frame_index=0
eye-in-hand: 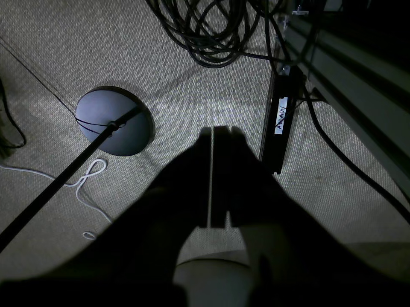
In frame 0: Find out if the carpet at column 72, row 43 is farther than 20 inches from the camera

yes

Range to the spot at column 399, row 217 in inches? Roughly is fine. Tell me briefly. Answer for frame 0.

Depth: 44 inches.

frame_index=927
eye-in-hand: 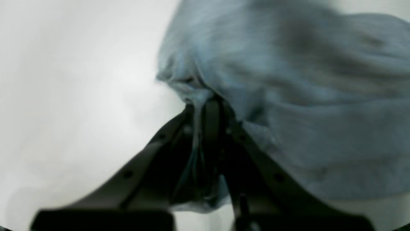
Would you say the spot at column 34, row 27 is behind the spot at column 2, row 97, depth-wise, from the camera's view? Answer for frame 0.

no

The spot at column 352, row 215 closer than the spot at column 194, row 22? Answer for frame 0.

no

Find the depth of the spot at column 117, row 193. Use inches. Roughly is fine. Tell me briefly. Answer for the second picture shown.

Looks like 2 inches.

